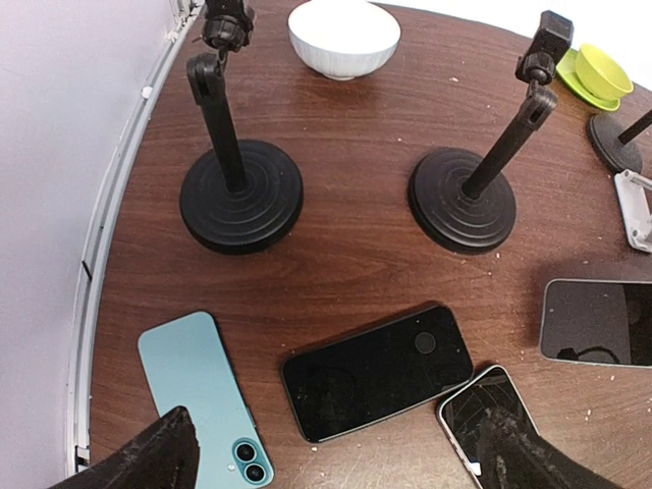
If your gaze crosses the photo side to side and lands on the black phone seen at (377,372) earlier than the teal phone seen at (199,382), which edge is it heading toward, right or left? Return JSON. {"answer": "left"}
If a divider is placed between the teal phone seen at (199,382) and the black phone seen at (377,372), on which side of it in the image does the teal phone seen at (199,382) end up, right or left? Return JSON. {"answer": "left"}
